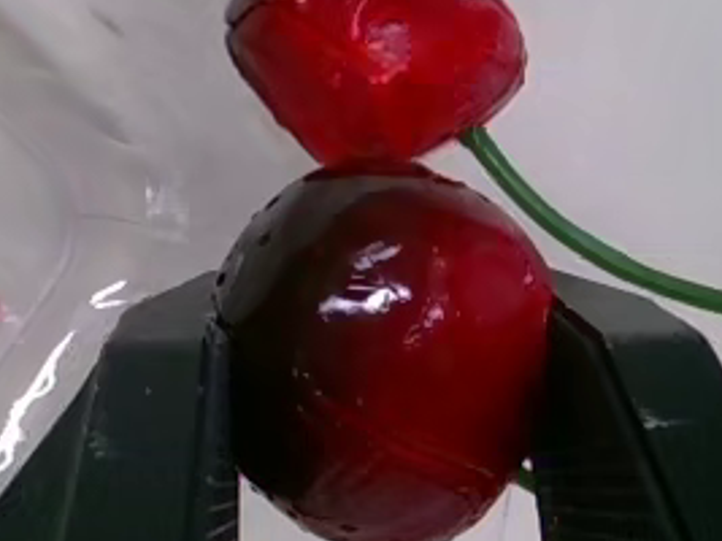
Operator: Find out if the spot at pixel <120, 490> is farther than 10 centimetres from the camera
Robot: no
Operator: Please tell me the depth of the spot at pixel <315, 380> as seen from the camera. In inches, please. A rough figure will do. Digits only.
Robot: 3
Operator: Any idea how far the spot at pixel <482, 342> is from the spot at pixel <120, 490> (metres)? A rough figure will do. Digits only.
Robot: 0.03
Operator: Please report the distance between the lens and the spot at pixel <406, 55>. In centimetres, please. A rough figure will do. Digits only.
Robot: 10
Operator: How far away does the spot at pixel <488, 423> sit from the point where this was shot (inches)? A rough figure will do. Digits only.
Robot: 3
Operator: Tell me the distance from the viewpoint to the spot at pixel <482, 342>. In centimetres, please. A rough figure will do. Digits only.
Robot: 8
